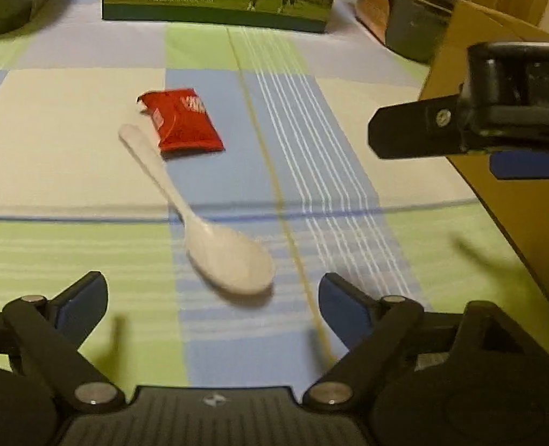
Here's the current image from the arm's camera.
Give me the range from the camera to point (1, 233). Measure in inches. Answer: 7.2 inches
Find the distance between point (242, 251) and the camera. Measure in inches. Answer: 8.3 inches
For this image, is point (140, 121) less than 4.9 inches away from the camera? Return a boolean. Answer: false
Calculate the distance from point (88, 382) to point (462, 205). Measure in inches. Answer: 11.9 inches
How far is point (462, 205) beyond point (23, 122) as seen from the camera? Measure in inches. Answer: 2.3 inches
